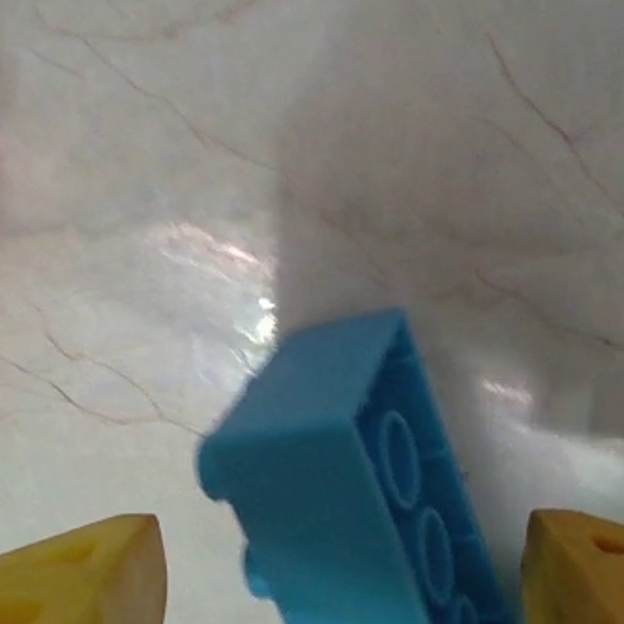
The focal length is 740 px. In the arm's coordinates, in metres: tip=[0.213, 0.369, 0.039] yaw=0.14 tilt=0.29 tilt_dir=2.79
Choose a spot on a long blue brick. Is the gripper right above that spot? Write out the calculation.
Long blue brick: at (368, 557)
Where the gripper would land: (342, 553)
Gap right in the picture ≈ 0.005 m
Gap up in the picture ≈ 0.004 m
Picture right, in the arm's axes = (cos(yaw), sin(yaw)) = (cos(0.14), sin(0.14)) = (0.990, 0.140)
Picture up, in the arm's axes = (-sin(yaw), cos(yaw)) = (-0.140, 0.990)
Move = gap right × picture right + gap up × picture up = 0.005 × (0.990, 0.140) + 0.004 × (-0.140, 0.990) = (0.004, 0.005) m
Target = tip + move = (0.213, 0.369) + (0.004, 0.005) = (0.217, 0.374) m
Length of the move = √(0.004² + 0.005²) = 0.006 m
Lined up (within 0.02 m)? 0.006 < 0.02, so yes
